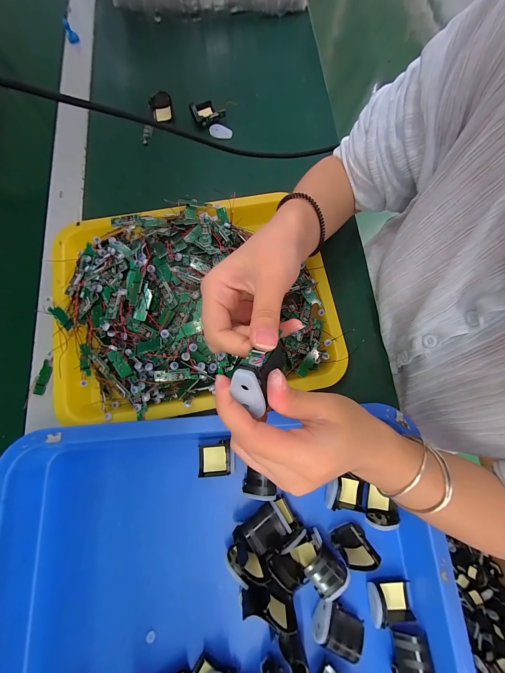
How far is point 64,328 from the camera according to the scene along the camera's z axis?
0.930 feet

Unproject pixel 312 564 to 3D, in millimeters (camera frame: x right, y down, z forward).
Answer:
(58, 220, 238)

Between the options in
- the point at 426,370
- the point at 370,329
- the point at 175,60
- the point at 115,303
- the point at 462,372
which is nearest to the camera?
the point at 462,372

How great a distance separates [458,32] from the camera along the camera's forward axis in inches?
6.35

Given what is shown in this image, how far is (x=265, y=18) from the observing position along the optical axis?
47.3cm

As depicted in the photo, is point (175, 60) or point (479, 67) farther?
point (175, 60)

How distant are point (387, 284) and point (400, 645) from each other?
0.350 m

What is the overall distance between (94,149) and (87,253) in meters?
0.213

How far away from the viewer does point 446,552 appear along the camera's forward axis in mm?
232

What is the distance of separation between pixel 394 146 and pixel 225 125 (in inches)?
11.74

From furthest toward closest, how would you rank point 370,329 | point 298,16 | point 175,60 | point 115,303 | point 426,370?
point 175,60 > point 298,16 > point 370,329 > point 115,303 > point 426,370

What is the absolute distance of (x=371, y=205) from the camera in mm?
283

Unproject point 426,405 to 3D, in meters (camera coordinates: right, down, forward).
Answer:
(0.187, 0.074, 0.264)

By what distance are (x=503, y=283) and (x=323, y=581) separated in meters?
0.297

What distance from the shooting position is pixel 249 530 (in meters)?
0.244

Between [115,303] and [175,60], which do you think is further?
[175,60]

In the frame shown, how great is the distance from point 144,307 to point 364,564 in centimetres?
33.1

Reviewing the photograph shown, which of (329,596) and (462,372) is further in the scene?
(329,596)

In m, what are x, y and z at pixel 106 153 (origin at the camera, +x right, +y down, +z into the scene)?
(-0.234, -0.292, 0.394)

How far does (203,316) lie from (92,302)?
18.0cm

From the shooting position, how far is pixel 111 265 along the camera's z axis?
27.2 centimetres

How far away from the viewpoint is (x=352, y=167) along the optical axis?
0.258m

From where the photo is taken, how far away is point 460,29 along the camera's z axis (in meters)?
0.160
